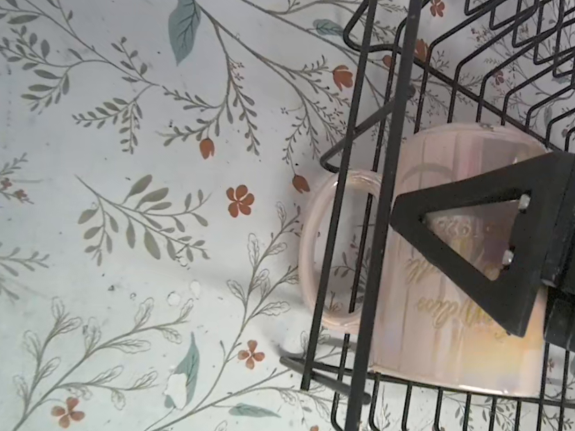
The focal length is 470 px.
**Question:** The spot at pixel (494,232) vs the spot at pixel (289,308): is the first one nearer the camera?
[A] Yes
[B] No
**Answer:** [A]

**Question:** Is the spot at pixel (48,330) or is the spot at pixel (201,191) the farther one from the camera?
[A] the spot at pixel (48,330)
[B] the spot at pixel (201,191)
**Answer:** [B]

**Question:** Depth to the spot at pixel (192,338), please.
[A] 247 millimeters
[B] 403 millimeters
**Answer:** [A]

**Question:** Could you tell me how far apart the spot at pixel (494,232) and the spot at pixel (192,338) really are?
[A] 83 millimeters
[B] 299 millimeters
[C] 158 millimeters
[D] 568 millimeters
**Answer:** [C]

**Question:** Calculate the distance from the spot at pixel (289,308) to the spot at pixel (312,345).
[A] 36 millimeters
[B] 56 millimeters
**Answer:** [A]

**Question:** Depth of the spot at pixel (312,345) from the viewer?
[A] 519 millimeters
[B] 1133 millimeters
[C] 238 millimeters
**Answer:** [C]

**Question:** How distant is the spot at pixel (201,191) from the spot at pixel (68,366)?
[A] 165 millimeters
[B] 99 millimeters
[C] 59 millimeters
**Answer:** [B]

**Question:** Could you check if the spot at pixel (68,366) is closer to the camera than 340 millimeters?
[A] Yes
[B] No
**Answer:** [A]

